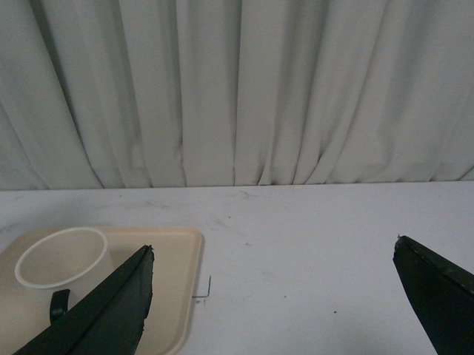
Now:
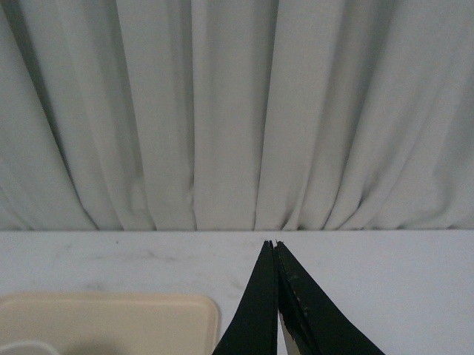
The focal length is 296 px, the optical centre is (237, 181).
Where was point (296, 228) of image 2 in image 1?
[269, 184]
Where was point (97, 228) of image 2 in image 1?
[103, 187]
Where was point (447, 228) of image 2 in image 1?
[395, 181]
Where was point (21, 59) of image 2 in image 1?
[42, 41]
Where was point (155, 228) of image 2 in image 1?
[151, 185]
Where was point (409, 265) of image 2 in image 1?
[359, 207]
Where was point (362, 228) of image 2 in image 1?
[324, 182]
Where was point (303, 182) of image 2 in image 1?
[270, 139]
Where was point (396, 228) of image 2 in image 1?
[354, 182]
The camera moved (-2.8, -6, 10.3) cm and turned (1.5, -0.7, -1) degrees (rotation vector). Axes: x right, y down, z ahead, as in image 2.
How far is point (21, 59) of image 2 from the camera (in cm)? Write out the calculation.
In image 1: (42, 41)
Lens distortion: small
With the camera's turn undone = (42, 41) rotated by (-1.5, 0.7, 1) degrees = (52, 48)
Parallax in x = 52 - 21 = 31 px
Pixels from centre = 52 - 237 = -185 px
Depth = (focal length * move right - pixels from centre * move ahead) / parallax = (296 * (-2.8) - (-185) * 10.3) / 31 = (-828.8 - (-1905.5)) / 31 = 1076.7 / 31 = 34.7 cm
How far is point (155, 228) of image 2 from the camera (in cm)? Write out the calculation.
In image 1: (151, 185)
Lens distortion: small
With the camera's turn undone = (151, 185) rotated by (-1.5, 0.7, 1) degrees = (155, 191)
Parallax in y = 191 - 228 = -37 px
Pixels from centre = 191 - 181 = 10 px
Depth = (focal length * move down - pixels from centre * move ahead) / parallax = (296 * (-6) - 10 * 10.3) / (-37) = (-1776 - 103) / (-37) = -1879 / (-37) = 50.8 cm
